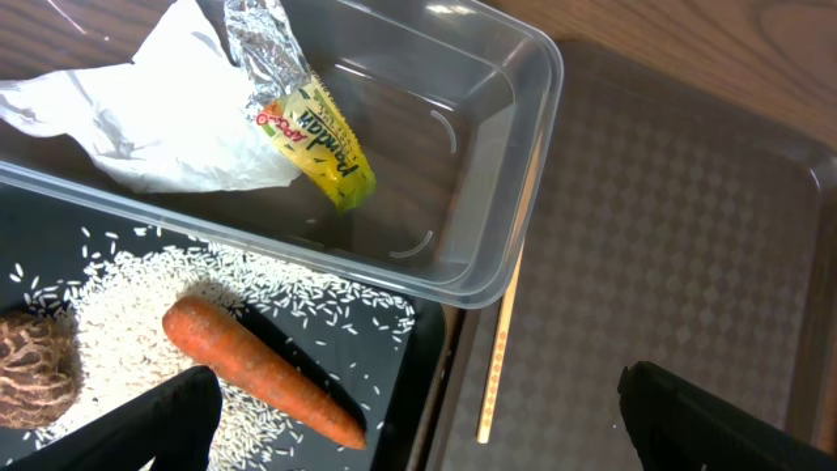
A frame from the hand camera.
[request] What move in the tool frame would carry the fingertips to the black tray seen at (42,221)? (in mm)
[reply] left 207, down 22, forward 138
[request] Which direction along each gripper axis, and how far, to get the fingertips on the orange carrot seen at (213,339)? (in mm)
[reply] left 108, down 73, forward 103
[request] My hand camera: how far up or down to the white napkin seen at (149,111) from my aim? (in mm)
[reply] up 32
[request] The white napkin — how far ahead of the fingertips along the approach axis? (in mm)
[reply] 167
